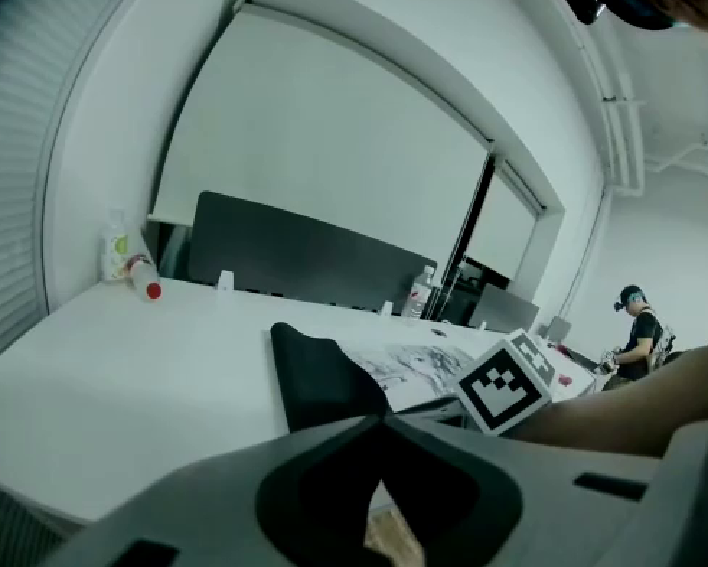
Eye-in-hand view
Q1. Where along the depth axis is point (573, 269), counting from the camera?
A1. 64.9 inches

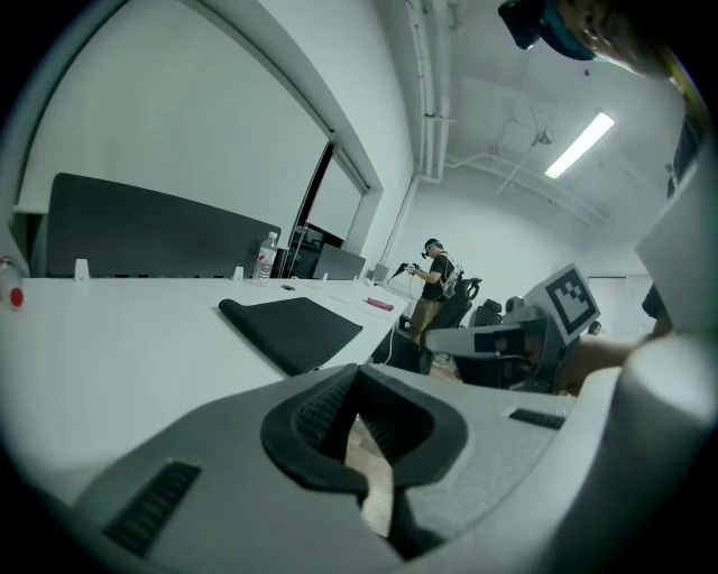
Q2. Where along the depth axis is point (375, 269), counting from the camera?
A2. 92.8 inches

